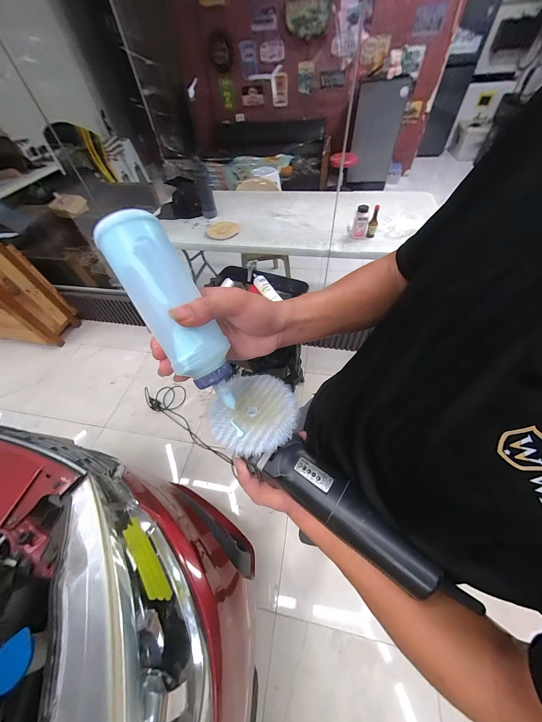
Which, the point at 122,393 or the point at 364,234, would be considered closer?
the point at 364,234

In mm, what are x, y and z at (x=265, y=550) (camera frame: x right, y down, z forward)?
(-29, 911, 1149)

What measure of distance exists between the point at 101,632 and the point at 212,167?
2975 mm

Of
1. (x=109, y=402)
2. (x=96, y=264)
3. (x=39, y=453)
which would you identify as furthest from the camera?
(x=96, y=264)

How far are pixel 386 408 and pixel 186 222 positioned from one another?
179.6 cm

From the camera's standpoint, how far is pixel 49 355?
1.965m

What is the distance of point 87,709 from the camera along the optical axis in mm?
335

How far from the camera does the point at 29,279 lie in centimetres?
170.8

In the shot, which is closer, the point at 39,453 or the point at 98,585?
the point at 98,585

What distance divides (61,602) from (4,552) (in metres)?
0.296

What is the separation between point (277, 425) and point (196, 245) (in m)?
1.425

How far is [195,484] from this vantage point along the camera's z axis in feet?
4.259

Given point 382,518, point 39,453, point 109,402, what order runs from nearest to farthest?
1. point 382,518
2. point 39,453
3. point 109,402

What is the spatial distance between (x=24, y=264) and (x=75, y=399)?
3.299 ft

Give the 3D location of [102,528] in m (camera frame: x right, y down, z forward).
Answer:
(-0.358, 0.355, 0.507)

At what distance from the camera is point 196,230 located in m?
1.496

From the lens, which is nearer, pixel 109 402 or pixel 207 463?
pixel 207 463

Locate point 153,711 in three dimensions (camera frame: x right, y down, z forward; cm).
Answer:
(-16.4, 48.9, 33.3)

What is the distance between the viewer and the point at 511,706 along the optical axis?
0.627 ft

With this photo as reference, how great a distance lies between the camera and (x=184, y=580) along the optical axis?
514 millimetres

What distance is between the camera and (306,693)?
2.834ft

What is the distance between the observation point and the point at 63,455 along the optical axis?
0.620 metres

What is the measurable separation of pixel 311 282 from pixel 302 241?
1127 millimetres
